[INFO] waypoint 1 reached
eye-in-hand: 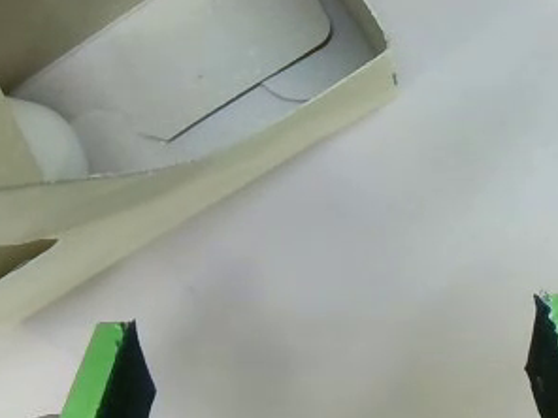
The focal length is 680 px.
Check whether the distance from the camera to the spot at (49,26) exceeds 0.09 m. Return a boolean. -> True
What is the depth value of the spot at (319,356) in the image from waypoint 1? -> About 0.243 m.
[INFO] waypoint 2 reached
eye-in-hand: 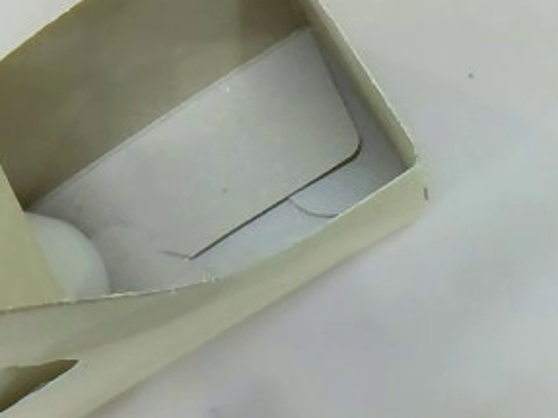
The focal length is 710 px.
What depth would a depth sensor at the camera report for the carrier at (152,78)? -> About 0.235 m.
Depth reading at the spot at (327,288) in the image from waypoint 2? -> About 0.242 m.
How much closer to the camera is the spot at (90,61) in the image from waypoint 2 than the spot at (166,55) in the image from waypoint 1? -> 0.047 m.
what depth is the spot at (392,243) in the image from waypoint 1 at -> About 0.237 m.
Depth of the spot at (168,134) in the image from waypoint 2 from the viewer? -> About 0.264 m.
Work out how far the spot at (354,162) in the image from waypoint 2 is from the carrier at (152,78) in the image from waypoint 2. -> About 0.075 m.
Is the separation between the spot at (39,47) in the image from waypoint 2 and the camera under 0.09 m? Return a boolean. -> False
